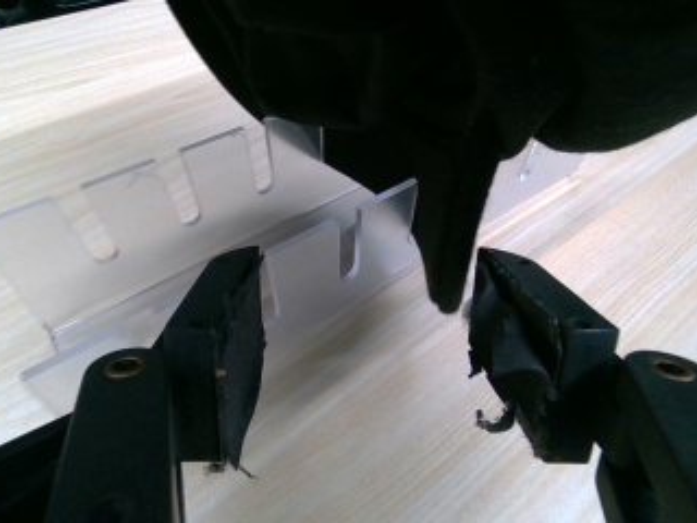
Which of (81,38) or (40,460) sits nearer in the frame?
(40,460)

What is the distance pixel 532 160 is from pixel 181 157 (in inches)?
6.81

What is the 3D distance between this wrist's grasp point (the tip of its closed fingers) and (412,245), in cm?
10.9

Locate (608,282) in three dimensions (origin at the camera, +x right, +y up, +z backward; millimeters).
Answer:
(135, -11, -251)

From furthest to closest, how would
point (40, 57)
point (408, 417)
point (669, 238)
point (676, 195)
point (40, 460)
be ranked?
point (40, 57), point (676, 195), point (669, 238), point (408, 417), point (40, 460)

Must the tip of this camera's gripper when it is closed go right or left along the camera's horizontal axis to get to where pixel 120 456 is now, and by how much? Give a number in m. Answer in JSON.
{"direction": "left", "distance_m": 0.031}

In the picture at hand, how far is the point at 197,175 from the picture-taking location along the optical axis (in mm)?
193

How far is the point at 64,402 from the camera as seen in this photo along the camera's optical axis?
0.120m

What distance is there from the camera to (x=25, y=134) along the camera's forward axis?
0.289 meters

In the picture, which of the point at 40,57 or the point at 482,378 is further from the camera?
the point at 40,57

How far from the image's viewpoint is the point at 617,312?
0.239 m

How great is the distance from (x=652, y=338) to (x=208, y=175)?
0.219 meters

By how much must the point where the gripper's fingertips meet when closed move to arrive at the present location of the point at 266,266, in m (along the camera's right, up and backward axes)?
(-0.032, 0.006, -0.042)

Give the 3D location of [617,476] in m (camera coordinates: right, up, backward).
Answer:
(0.040, -0.032, -0.071)

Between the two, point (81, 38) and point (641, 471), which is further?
point (81, 38)

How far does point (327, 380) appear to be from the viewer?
0.203 meters

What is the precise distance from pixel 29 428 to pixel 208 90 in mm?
245

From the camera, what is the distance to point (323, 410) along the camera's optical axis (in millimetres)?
195

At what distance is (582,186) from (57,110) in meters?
0.345

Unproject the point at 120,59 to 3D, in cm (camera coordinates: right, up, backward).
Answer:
(-17.4, 15.4, -35.2)

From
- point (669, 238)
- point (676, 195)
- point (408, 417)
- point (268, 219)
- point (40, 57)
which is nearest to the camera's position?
point (408, 417)

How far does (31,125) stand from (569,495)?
0.358 metres

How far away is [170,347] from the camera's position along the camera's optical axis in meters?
0.074

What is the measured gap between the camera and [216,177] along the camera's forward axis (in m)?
0.201

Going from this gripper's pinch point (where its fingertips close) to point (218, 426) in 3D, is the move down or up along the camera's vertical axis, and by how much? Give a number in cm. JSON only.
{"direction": "down", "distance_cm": 1.9}

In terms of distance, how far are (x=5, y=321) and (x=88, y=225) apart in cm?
7.1

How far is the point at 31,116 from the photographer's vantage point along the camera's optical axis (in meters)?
0.301
